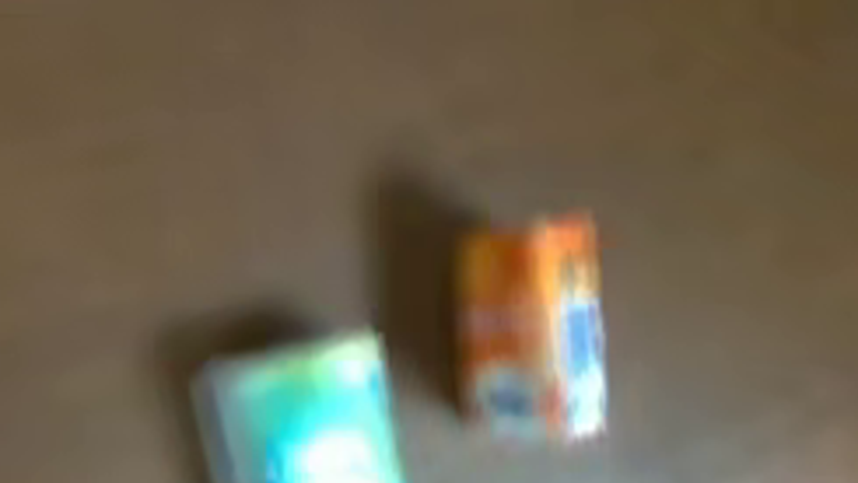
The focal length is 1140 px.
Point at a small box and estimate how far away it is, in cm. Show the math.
Pixel: (530, 313)
Edge pixels: (523, 229), (537, 435)
Span in pixels = √((537 - 523)² + (435 - 229)²) = 206 px
Actual span ≈ 7.3 cm
Distance from the camera = focal length × actual span / span in pixels = 1140 × 7.3 / 206 = 40.4 cm
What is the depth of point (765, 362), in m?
0.516
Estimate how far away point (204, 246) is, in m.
0.388
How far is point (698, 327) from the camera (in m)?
0.497
